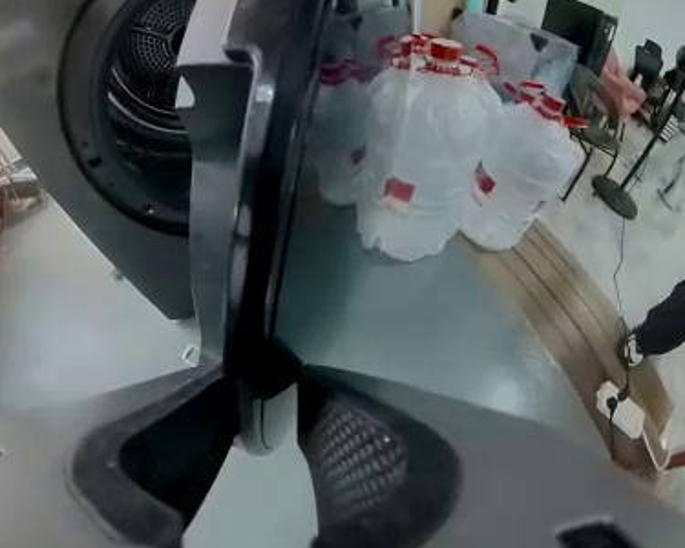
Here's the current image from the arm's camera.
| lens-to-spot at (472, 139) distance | 53.6 centimetres |
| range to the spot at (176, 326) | 63.4 centimetres |
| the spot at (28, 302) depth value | 55.1 centimetres |
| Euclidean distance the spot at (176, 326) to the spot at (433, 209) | 71.2 centimetres |
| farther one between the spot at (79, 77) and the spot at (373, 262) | the spot at (373, 262) |
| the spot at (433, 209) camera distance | 67.0 centimetres |
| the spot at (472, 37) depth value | 112.6 centimetres |
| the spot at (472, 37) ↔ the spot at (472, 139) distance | 116.5 centimetres |
